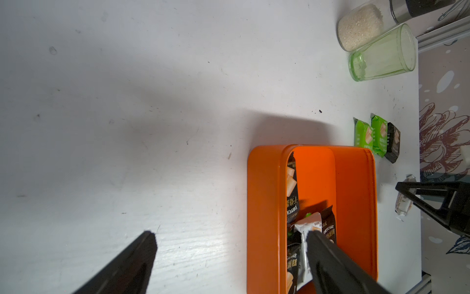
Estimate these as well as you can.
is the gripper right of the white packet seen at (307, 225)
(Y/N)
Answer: N
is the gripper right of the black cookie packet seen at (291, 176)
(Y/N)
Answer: N
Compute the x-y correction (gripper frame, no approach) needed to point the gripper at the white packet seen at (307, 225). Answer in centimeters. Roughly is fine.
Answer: The alignment correction needed for the white packet seen at (307, 225) in the tool frame is 9 cm right and 9 cm down.
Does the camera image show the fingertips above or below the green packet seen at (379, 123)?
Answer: The fingertips appear below the green packet seen at (379, 123) in the camera image.
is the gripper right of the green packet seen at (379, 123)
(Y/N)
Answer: N
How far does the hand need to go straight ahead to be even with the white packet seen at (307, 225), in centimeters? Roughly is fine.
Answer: The white packet seen at (307, 225) is 8 cm ahead.
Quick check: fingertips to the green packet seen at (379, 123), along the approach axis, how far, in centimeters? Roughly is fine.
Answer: 27 cm forward.
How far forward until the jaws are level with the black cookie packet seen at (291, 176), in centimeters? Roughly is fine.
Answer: Still 10 cm.
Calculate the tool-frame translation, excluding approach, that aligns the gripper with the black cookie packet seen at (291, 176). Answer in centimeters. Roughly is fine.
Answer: The in-plane displacement from the gripper axis to the black cookie packet seen at (291, 176) amounts to 7 cm right and 3 cm down.
